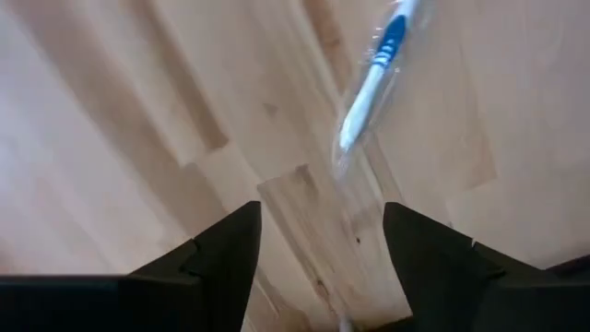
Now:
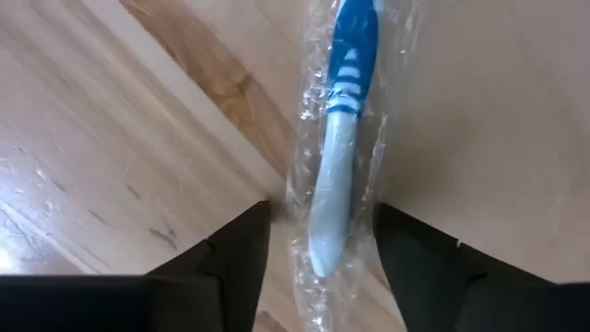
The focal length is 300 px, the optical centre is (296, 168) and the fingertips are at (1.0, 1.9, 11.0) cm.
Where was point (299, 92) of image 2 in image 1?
[362, 50]
